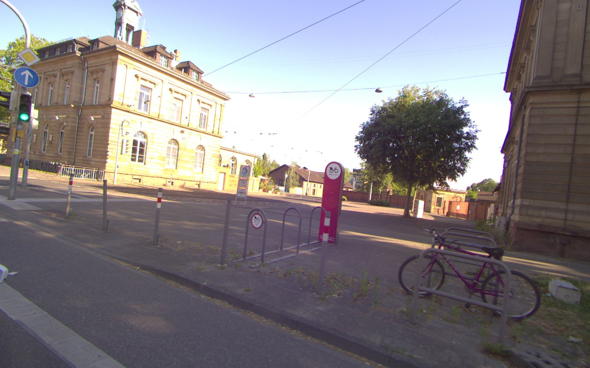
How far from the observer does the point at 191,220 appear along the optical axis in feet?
31.3

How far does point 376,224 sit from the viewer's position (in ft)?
49.9

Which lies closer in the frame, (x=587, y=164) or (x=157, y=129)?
(x=587, y=164)

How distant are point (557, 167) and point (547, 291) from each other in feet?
21.7

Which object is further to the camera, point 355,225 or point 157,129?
point 157,129

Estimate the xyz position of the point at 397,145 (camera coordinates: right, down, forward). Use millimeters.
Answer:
(7042, -2549, 21152)

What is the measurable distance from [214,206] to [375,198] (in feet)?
155

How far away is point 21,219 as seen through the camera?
729cm

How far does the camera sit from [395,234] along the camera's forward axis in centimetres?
1162

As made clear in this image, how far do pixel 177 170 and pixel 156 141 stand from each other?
3545 mm

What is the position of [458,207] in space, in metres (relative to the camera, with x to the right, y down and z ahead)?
(19.93, 2.83, 37.47)

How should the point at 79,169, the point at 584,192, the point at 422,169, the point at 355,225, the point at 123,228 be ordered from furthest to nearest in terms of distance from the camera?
1. the point at 79,169
2. the point at 422,169
3. the point at 355,225
4. the point at 584,192
5. the point at 123,228

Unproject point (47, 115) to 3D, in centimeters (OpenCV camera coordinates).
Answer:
(-2349, -628, 2986)

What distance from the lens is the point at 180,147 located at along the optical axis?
1213 inches

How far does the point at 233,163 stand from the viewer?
150 ft

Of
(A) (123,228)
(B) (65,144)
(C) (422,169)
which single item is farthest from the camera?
(B) (65,144)

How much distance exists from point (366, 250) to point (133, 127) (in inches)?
996

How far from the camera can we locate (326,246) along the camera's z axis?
7684 mm

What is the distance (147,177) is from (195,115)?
812 centimetres

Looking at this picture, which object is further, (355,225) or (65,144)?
(65,144)

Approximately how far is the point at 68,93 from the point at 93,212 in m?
25.3

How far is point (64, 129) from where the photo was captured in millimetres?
27892

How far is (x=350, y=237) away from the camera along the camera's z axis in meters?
9.34
